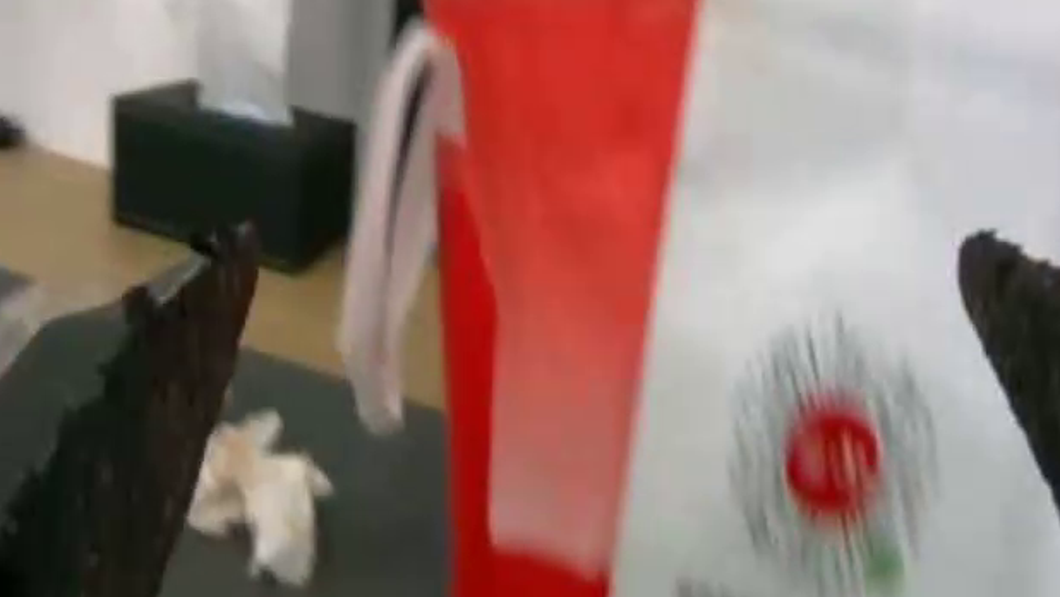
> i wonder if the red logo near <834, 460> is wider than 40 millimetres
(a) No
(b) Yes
a
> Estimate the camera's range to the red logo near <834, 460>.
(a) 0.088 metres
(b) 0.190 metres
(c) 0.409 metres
b
